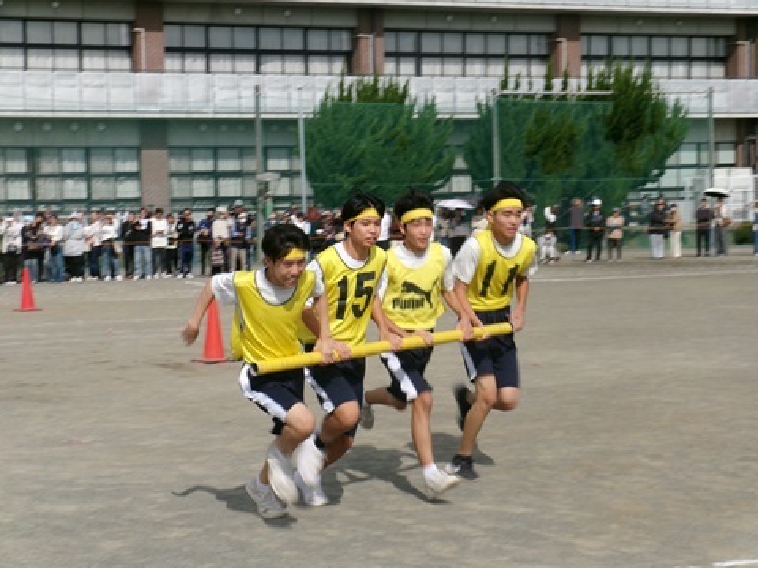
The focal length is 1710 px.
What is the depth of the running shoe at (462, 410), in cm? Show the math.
Edge pixels: (456, 384), (463, 430)
Physical size parallel to the image plane ≈ 26.5 cm
Apparent size = √((463 − 456)² + (430 − 384)²) = 47 px
Depth = focal length × physical size ÷ apparent size = 1710 × 26.5 ÷ 47 = 964.1 cm
